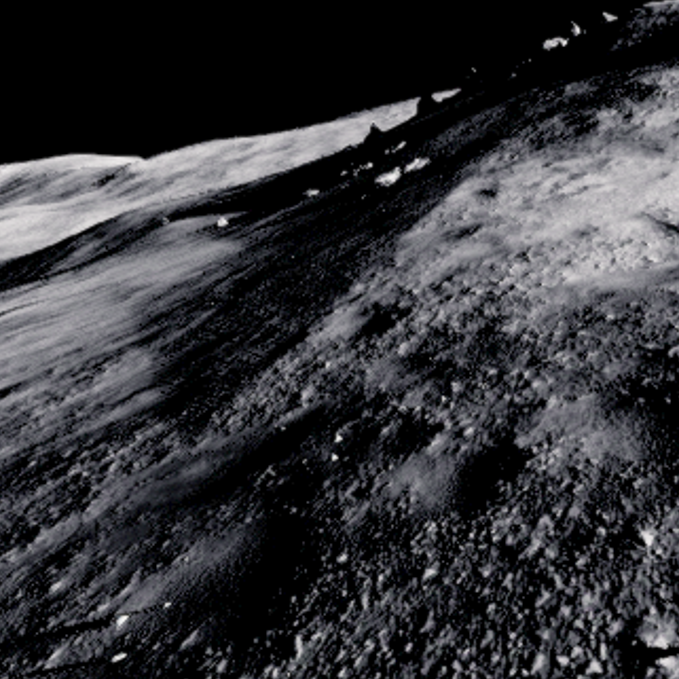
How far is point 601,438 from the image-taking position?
11.4 feet

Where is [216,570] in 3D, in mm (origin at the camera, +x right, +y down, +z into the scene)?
(-592, 1126, 3697)

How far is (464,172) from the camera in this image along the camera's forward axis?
15.3m

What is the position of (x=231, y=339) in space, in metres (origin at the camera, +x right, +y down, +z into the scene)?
(-1.33, -0.05, 8.86)

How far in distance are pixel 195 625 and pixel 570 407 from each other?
225cm

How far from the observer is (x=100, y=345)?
38.5 ft

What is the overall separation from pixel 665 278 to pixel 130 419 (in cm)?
536

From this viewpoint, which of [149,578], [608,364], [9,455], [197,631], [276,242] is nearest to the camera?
[197,631]

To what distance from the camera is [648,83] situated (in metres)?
19.6

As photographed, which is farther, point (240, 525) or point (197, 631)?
point (240, 525)

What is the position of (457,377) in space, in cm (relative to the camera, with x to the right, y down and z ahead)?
(91, 27, 512)

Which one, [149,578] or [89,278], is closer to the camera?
[149,578]

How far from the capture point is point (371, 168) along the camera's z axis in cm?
2759

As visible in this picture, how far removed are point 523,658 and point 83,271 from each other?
2525 cm

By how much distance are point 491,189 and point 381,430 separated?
8923mm

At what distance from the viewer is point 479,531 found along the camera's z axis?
3121 mm

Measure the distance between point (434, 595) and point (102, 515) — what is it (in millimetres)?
2969

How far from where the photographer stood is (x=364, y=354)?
6491 mm

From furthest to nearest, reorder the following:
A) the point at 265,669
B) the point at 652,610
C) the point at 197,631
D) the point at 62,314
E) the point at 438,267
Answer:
the point at 62,314, the point at 438,267, the point at 197,631, the point at 265,669, the point at 652,610

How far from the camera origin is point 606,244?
25.2 ft

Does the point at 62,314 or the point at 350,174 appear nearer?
the point at 62,314

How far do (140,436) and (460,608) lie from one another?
4.42m

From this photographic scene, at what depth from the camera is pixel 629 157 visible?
13.0 meters
